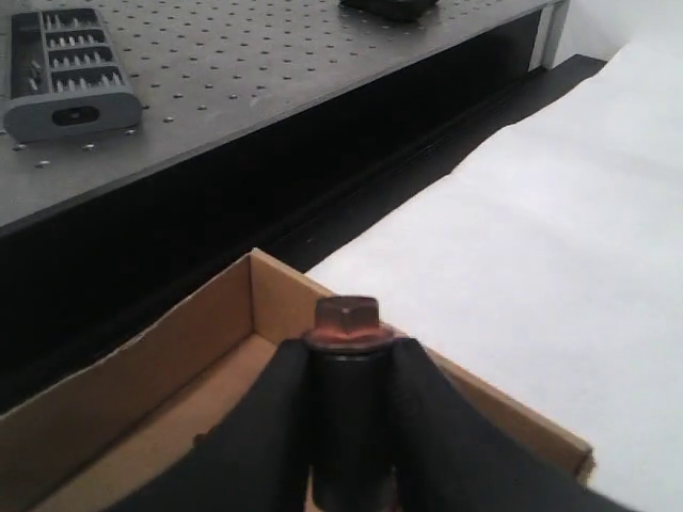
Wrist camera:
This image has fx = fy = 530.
how far is the box at <160, 352> from the black sleeve at <347, 416> in real life
Answer:
0.133 metres
Need the closer of the black sleeve at <347, 416> and the box at <160, 352> to the camera.
Answer:
the black sleeve
Estimate the camera's range to the spot at <553, 246>.
Answer:
0.323 metres
